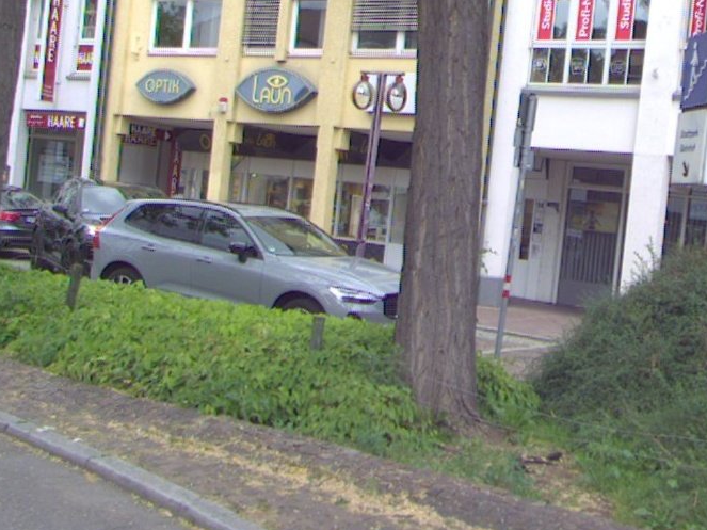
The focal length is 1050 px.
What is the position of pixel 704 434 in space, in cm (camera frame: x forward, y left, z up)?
(649, -225, -105)

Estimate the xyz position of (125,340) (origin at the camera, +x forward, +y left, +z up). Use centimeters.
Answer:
(792, 159, -52)

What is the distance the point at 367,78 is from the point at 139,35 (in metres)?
9.59

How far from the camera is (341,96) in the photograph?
75.0ft

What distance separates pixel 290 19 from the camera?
23.9 metres

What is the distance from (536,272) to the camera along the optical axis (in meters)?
22.5

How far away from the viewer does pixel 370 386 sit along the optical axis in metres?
7.06

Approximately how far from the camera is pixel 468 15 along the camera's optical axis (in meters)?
7.12

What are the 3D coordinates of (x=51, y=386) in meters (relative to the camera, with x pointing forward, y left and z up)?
(7.55, 1.99, -0.79)

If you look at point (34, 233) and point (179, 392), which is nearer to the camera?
point (179, 392)

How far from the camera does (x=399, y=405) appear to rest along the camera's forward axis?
6.99 meters

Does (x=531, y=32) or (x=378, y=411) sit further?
(x=531, y=32)

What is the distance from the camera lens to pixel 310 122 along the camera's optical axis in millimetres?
23554

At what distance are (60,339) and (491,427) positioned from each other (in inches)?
126

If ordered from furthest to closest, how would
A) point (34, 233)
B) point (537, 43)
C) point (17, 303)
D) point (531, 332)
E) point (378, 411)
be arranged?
point (34, 233) → point (537, 43) → point (531, 332) → point (17, 303) → point (378, 411)

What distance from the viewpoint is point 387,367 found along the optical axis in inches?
299

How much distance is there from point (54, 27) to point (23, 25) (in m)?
18.2

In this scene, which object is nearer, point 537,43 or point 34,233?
point 537,43

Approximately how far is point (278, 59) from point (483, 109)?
17.2 m

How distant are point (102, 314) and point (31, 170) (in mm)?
26684

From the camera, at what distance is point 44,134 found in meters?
35.0

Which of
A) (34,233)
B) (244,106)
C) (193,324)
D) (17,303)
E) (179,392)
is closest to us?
(179,392)

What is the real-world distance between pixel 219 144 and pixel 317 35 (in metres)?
4.27
